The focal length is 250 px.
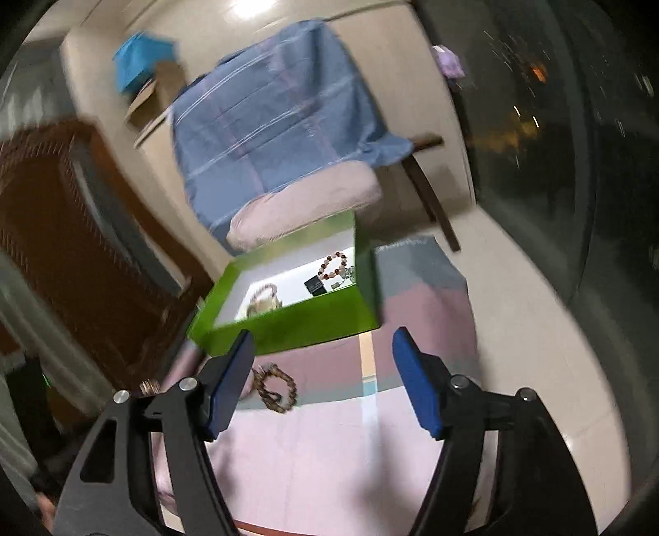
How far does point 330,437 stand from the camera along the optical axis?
0.663 feet

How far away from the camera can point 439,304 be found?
0.893 feet

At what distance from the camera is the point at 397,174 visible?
3.550ft

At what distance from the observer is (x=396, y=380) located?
0.731ft

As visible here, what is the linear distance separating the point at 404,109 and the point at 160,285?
3.575 ft

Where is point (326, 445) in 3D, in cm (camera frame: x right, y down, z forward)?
(0.1, 16.7, 19.7)

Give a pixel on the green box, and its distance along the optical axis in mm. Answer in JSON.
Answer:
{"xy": [288, 325], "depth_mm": 292}

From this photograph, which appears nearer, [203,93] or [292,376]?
[292,376]

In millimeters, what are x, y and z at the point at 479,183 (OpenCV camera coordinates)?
(741, -408, 1007)

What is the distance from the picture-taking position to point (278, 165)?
1.021 meters

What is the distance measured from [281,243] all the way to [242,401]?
28.5cm

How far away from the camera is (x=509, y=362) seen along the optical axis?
20.48 inches

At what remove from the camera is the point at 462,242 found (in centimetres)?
94.2

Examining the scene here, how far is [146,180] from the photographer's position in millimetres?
1096

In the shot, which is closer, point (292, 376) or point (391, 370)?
point (391, 370)

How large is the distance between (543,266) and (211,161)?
142.2cm

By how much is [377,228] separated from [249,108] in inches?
33.62

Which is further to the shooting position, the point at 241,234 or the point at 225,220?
the point at 225,220
